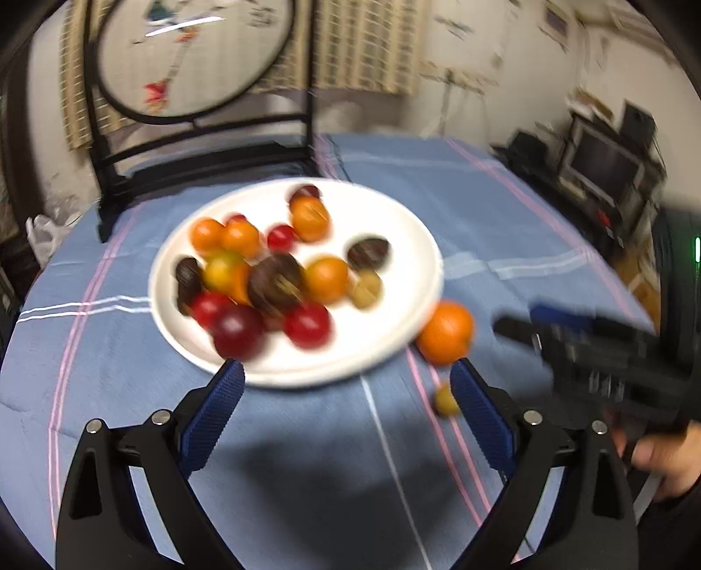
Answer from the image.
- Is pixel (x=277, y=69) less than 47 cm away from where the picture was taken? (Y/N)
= N.
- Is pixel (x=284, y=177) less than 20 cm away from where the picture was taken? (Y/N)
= N.
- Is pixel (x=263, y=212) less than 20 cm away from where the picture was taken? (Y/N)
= N.
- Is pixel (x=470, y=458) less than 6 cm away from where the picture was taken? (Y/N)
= N.
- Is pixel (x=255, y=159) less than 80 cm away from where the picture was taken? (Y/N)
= Y.
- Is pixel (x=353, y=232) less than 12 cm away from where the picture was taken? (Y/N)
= N.
